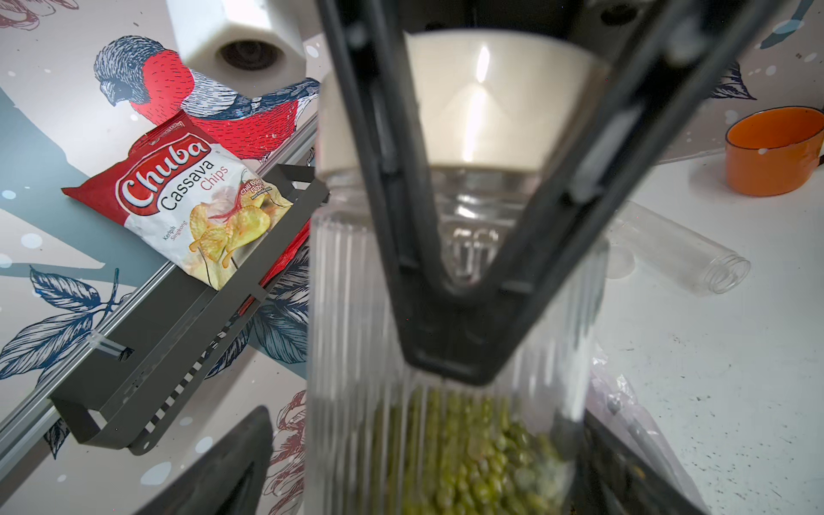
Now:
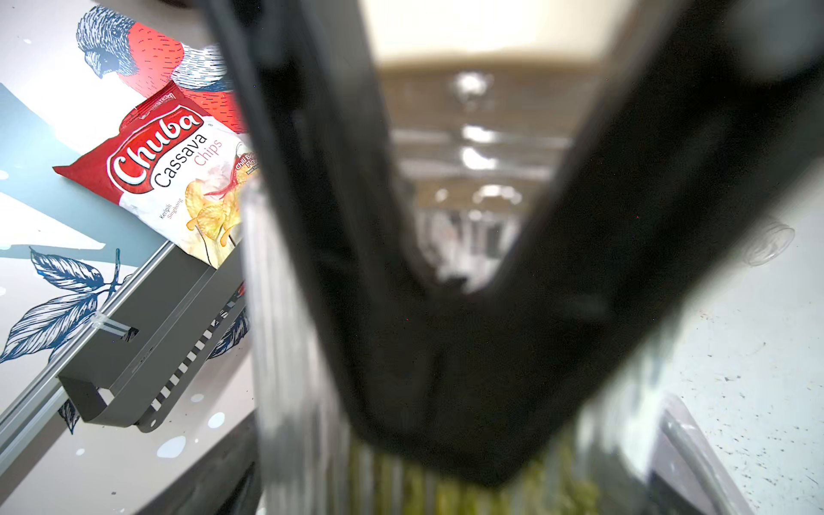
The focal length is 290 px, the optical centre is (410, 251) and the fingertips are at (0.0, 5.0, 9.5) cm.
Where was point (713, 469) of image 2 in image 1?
[674, 469]
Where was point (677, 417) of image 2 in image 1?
[643, 424]
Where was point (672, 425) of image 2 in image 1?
[640, 432]
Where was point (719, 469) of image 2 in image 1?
[681, 471]
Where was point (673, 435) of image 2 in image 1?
[640, 440]
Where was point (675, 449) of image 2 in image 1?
[642, 452]
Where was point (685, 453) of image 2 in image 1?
[649, 454]
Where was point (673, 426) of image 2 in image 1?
[641, 433]
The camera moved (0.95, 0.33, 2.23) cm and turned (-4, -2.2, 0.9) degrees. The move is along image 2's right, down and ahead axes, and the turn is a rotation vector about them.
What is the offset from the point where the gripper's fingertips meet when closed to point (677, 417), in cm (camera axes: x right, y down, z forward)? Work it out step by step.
Match in image 1: (643, 424)
Lens distortion: small
Without the rotation = (643, 424) rotated by (4, 2.2, -0.9) degrees = (655, 399)
Disparity in x = 655 - 677 = -22 px
Pixels from centre = 655 - 410 = 245 px
Depth = (focal length × move right - pixels from centre × move ahead) / disparity = (290 × 0.95 - 245 × 2.23) / (-22) = (275.5 - 546.35) / (-22) = -270.85 / (-22) = 12.3 cm
Right of the camera ≈ 11.4 cm
Down from the camera ≈ 6.6 cm
Offset = (right, down, depth) - fingertips = (11.4, 6.6, 12.3) - (0.0, 5.0, 9.5) = (11.4, 1.6, 2.8) cm
Between the fingers? no
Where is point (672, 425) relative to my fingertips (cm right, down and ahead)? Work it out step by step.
Match in image 1: (640, 432)
Lens distortion: small
Without the rotation = (640, 432) rotated by (4, 2.2, -0.9) degrees = (652, 406)
Disparity in x = 652 - 672 = -20 px
Pixels from centre = 652 - 410 = 242 px
Depth = (focal length × move right - pixels from centre × move ahead) / disparity = (290 × 0.95 - 242 × 2.23) / (-20) = (275.5 - 539.66) / (-20) = -264.16 / (-20) = 13.2 cm
Right of the camera ≈ 12.0 cm
Down from the camera ≈ 7.5 cm
Offset = (right, down, depth) - fingertips = (12.0, 7.5, 13.2) - (0.0, 5.0, 9.5) = (12.0, 2.5, 3.7) cm
Between the fingers? no
